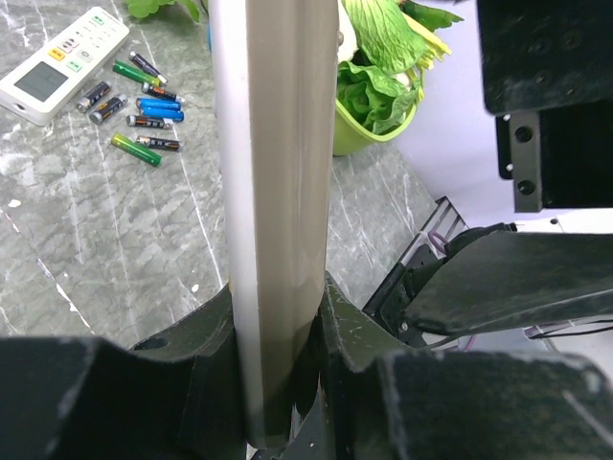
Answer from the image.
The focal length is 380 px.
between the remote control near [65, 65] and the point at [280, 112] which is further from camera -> The remote control near [65, 65].
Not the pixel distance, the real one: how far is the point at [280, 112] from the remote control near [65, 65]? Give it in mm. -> Roughly 336 mm.
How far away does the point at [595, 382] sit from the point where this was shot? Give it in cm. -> Roughly 3.2 cm.
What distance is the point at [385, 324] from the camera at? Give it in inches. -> Roughly 17.7 in.
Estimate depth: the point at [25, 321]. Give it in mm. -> Roughly 236 mm.
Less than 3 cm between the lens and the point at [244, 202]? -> No.
